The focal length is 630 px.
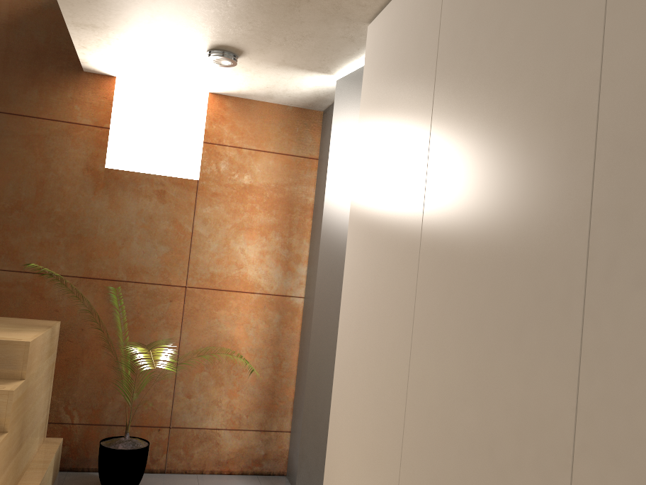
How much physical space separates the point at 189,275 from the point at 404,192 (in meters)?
2.33

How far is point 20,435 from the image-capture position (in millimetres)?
3023

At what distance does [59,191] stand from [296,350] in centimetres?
187

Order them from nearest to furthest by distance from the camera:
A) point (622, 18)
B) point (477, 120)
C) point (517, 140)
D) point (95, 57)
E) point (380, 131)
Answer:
point (622, 18) < point (517, 140) < point (477, 120) < point (380, 131) < point (95, 57)

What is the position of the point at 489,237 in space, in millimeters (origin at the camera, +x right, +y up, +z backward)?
(419, 12, -1590)

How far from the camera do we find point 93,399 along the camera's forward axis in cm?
398

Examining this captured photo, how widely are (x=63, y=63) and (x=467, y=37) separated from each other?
305cm

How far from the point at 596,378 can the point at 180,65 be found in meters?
3.15

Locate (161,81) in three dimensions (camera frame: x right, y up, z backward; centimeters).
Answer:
(-105, 105, -407)

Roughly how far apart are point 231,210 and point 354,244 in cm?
176

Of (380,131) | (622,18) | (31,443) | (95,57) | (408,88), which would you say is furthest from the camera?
(95,57)

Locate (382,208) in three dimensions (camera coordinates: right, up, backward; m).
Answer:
(0.23, 0.13, -2.37)

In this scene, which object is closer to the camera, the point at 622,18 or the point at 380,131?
the point at 622,18

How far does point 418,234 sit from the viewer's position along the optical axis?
2016 millimetres

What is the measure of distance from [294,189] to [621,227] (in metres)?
3.32

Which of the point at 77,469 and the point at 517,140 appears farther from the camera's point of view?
the point at 77,469

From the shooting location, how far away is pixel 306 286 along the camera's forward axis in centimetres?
432

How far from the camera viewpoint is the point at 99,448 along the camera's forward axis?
366cm

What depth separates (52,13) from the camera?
3.97 meters

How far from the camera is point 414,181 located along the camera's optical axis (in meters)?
2.10

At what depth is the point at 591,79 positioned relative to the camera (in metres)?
1.27

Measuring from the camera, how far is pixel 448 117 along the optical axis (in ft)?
6.23

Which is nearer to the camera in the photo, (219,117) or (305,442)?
(305,442)
